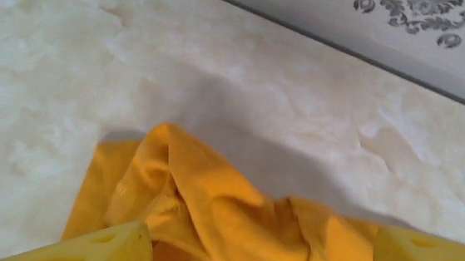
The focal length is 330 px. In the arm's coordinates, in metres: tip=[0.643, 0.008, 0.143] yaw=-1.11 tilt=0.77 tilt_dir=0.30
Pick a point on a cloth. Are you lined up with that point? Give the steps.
Cloth: pixel (243, 253)
Spot straight below the gripper: (240, 232)
Offset right in the image ≈ 0.001 m
Offset up in the image ≈ -0.011 m
Image right, in the arm's axes = (cos(yaw), sin(yaw)) = (cos(-1.11), sin(-1.11)) = (0.445, -0.896)
Image up, in the arm's axes = (-sin(yaw), cos(yaw)) = (0.896, 0.445)
Move = offset right · image right + offset up · image up = 0.001 · (0.445, -0.896) + (-0.011) · (0.896, 0.445) = (-0.009, -0.006) m
Goal = tip + move = (0.643, 0.008) + (-0.009, -0.006) = (0.634, 0.002) m
Length of the move = √((-0.009)² + (-0.006)²) = 0.011 m
Lined up (within 0.02 m)? 0.011 < 0.02, so yes
